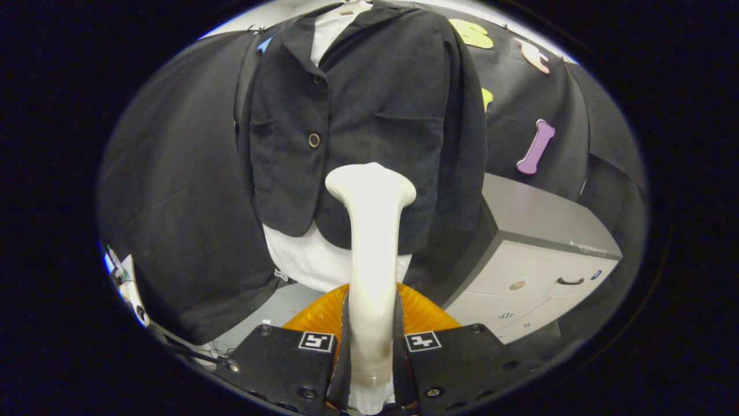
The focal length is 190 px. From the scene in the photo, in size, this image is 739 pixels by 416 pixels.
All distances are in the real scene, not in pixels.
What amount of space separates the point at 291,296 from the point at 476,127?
4.728 ft

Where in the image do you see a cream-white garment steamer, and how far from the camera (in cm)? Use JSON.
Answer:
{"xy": [372, 242], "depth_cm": 12.8}

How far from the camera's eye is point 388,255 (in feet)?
0.412

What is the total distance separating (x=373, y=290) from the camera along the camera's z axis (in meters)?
0.108

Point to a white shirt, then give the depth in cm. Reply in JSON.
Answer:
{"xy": [306, 260], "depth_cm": 36.5}

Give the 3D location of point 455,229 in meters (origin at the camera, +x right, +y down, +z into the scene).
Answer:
(0.139, 0.038, 0.299)

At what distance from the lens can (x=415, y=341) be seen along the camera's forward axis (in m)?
0.060

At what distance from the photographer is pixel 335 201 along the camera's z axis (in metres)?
0.290

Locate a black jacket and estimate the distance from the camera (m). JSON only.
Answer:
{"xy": [352, 115], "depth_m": 0.229}

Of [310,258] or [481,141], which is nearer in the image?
[481,141]

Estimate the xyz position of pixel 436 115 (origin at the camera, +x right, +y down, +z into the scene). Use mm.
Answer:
(84, -148, 211)

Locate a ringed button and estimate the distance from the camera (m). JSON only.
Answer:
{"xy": [313, 140], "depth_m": 0.251}

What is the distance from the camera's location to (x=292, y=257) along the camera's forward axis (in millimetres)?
384

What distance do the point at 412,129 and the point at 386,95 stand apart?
2.71 inches

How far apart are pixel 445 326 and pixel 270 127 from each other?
1.246ft

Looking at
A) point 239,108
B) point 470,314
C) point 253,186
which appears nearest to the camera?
point 470,314

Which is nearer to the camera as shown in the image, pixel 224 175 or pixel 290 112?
pixel 290 112

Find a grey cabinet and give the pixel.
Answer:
(537, 254)

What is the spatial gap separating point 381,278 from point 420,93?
0.255 m

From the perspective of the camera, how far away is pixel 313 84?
0.696 ft

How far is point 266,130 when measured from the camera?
0.266 metres

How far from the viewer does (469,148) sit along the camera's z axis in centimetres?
24.0
